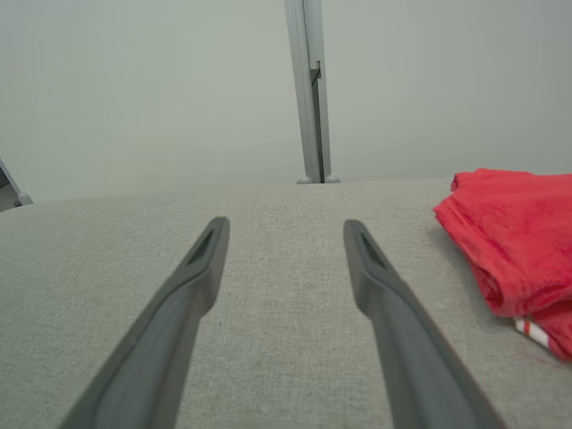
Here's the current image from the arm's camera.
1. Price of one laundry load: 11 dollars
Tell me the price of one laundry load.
One laundry load costs 11 dollars.
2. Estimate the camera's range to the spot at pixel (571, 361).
approx. 16.2 cm
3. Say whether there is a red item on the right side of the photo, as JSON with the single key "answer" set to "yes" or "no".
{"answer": "yes"}
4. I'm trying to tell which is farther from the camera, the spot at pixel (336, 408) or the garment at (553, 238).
the garment at (553, 238)
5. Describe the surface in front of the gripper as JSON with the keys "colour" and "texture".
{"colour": "grey", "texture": "finely speckled"}
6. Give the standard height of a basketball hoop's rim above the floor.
10 feet (about 3.05 metres)
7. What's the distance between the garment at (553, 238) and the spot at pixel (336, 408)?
approx. 17.9 cm
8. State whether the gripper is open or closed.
It is open
